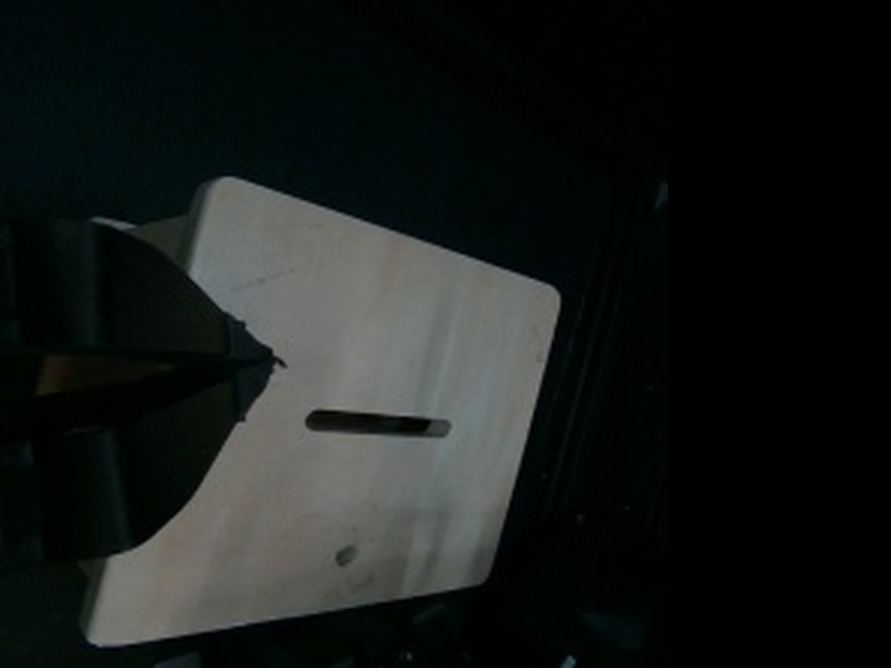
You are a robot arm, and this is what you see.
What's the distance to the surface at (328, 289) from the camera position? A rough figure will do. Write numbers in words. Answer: Six inches
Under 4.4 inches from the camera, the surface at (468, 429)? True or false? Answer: False
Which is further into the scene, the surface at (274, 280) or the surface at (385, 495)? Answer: The surface at (385, 495)
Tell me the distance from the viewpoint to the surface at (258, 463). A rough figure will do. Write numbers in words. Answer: Six inches
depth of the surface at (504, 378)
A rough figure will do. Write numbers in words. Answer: Eight inches
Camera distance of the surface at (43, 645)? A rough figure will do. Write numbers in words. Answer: Ten inches
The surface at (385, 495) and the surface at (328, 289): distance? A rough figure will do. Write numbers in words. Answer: Three inches
